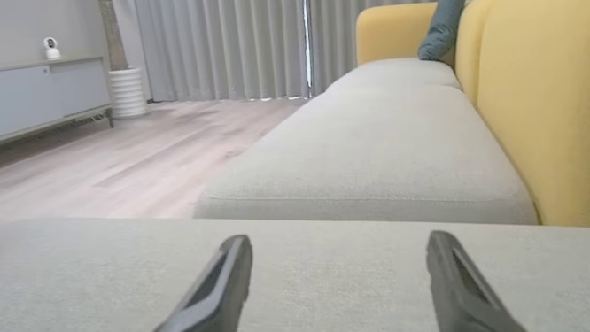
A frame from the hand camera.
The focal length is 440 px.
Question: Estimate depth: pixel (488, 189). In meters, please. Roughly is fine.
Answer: 0.64m

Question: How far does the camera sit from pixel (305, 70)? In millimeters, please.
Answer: 3977mm

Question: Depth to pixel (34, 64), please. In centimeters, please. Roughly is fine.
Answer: 264cm

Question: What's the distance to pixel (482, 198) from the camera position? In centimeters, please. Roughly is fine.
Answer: 63cm

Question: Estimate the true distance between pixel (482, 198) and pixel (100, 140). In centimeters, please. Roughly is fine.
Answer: 272cm

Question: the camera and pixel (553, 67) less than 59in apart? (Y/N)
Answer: Y

